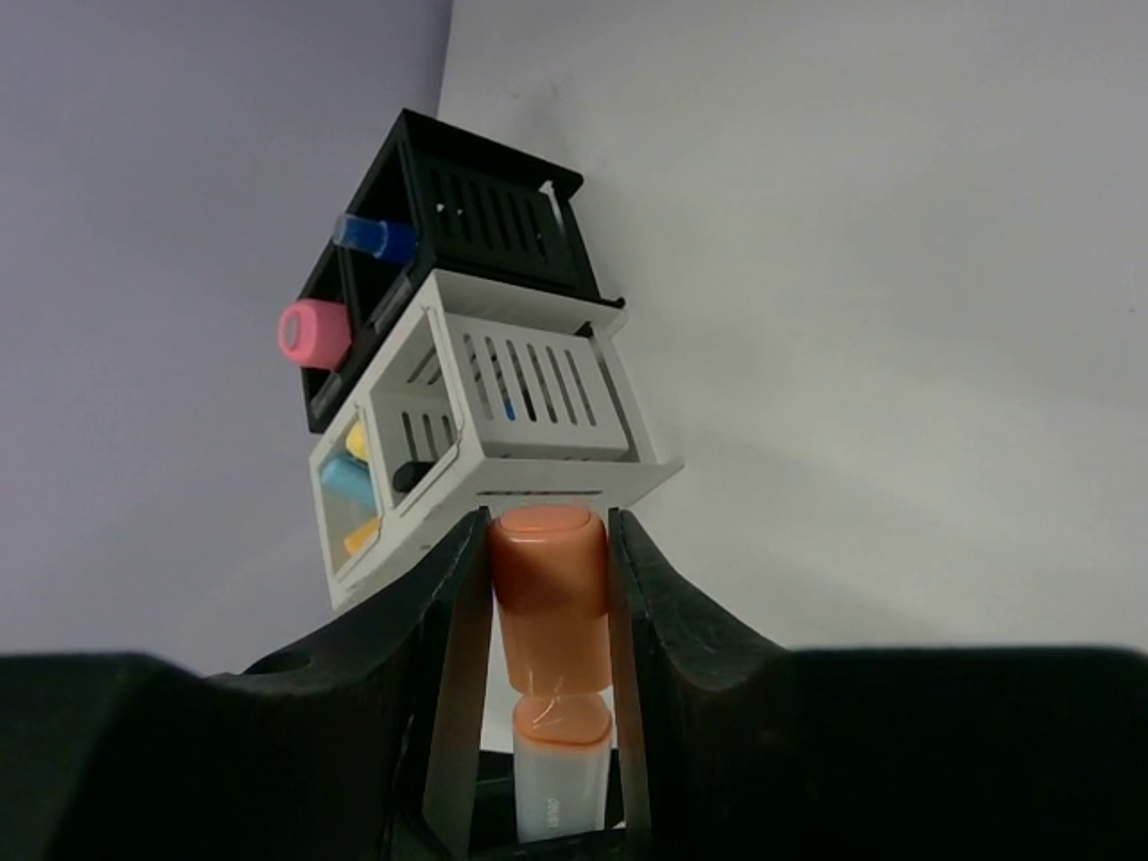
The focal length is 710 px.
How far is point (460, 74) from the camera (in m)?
0.61
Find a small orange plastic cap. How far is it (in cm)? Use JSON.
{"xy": [547, 547], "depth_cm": 13.3}
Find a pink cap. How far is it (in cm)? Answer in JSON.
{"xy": [313, 323], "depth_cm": 42.3}
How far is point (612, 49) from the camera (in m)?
0.46
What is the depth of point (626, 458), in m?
0.39
